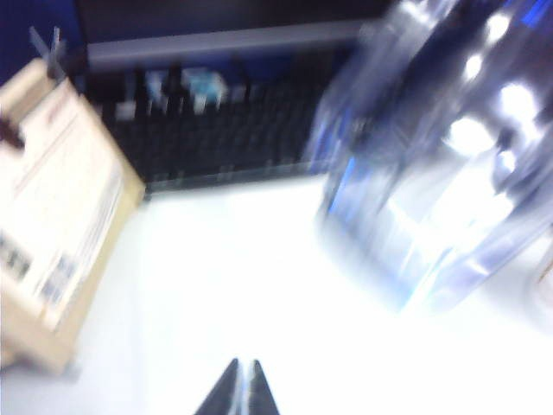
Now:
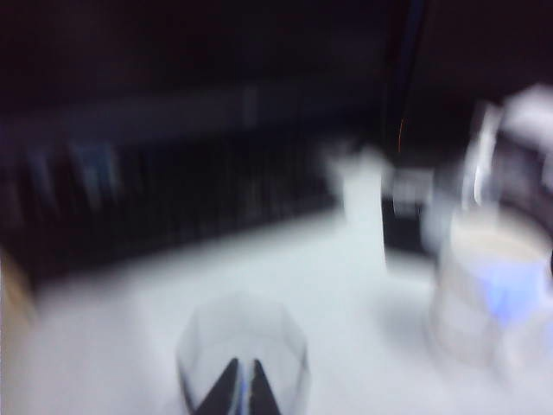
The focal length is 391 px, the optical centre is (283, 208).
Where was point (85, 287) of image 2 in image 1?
[187, 187]
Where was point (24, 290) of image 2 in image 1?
[134, 182]
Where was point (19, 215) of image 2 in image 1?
[129, 111]
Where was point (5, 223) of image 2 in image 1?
[117, 117]
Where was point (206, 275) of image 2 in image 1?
[297, 194]
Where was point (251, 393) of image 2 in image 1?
on the gripper
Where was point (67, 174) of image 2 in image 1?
[173, 76]
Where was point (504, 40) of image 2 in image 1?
out of view
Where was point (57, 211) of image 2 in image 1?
[163, 112]
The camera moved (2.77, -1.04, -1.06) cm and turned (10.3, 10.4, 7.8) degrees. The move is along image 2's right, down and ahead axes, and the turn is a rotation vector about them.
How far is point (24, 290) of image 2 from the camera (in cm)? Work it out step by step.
Same point in image 1: (134, 182)
Lens distortion: small
Without the rotation = (134, 182) rotated by (-10.3, -10.4, -7.8) degrees = (46, 281)
Disparity in x = 46 - 24 = 22 px
Pixels from centre = 46 - 283 = -237 px
Depth = (focal length * move right - pixels from centre * move ahead) / disparity = (391 * 2.77 - (-237) * (-1.06)) / 22 = (1083.07 - 251.22) / 22 = 831.85 / 22 = 37.8 cm
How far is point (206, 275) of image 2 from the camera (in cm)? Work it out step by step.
Same point in image 1: (297, 194)
Lens distortion: small
Without the rotation = (297, 194) rotated by (-10.3, -10.4, -7.8) degrees = (228, 268)
Disparity in x = 228 - 206 = 22 px
Pixels from centre = 228 - 283 = -55 px
Depth = (focal length * move right - pixels from centre * move ahead) / disparity = (391 * 2.77 - (-55) * (-1.06)) / 22 = (1083.07 - 58.3) / 22 = 1024.77 / 22 = 46.6 cm
